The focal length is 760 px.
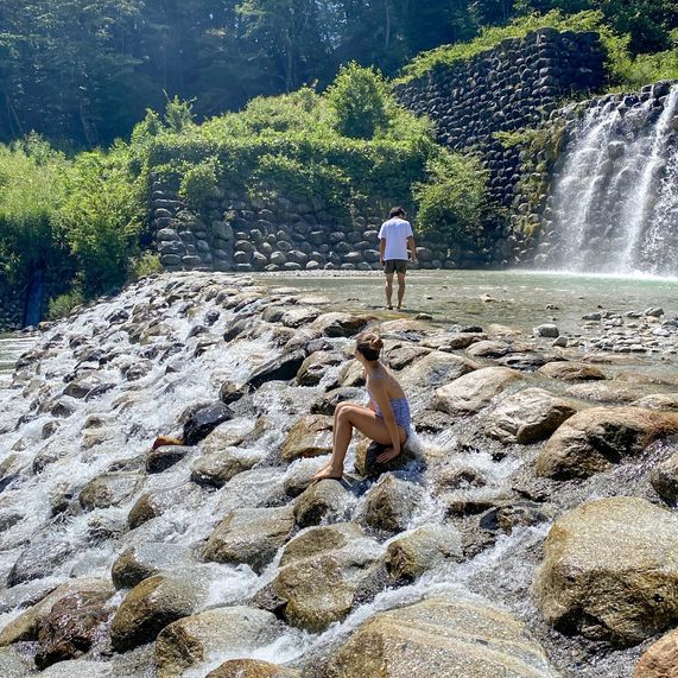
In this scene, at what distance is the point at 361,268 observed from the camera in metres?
19.3

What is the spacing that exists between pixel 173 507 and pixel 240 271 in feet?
46.6

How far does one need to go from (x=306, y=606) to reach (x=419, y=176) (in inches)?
791

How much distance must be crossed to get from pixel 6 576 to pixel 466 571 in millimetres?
3264

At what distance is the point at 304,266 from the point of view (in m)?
19.2

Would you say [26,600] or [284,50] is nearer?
[26,600]

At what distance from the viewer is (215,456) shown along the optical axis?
5117 millimetres

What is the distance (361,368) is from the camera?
214 inches

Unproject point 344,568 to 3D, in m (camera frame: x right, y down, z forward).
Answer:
(0.02, 0.95, 3.13)

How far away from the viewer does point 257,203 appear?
20275mm

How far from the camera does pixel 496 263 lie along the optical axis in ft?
66.2

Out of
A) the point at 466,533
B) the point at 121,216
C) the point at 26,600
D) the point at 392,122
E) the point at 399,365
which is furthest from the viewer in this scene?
the point at 392,122

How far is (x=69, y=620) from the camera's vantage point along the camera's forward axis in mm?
3570

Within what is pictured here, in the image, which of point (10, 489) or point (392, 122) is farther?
point (392, 122)

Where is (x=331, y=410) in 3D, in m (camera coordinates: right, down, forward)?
(-0.05, 0.49, 5.23)

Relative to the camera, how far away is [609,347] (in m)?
6.27

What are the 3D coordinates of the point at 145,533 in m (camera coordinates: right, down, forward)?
(-1.16, 1.17, 4.54)

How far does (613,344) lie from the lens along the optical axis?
20.9 ft

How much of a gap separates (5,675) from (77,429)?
4465mm

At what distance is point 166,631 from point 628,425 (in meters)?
2.20

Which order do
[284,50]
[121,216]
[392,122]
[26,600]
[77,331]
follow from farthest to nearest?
1. [284,50]
2. [392,122]
3. [121,216]
4. [77,331]
5. [26,600]

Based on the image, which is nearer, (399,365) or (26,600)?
(26,600)

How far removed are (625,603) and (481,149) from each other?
20.9m
